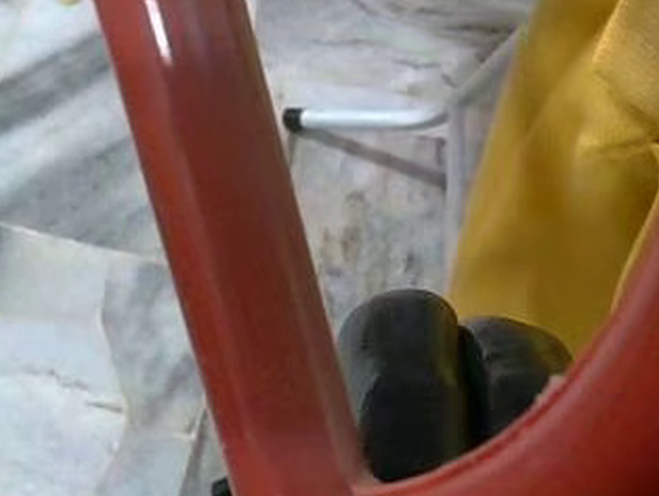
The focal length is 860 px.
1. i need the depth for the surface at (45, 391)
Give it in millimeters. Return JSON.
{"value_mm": 861}
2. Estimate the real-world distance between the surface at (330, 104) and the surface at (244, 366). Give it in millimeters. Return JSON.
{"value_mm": 1075}
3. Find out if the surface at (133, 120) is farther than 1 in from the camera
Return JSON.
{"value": true}
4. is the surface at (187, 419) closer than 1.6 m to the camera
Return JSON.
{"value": true}
